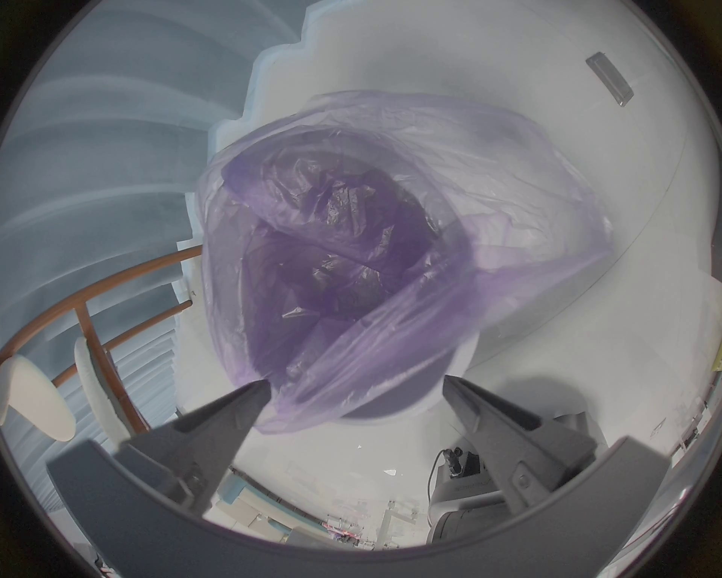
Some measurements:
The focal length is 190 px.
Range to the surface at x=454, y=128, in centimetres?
23.1 cm
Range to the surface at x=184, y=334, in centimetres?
73.1 cm
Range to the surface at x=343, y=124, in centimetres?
27.3 cm
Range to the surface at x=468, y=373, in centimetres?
36.6 cm
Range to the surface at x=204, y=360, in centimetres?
73.7 cm
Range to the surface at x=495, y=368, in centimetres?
34.1 cm
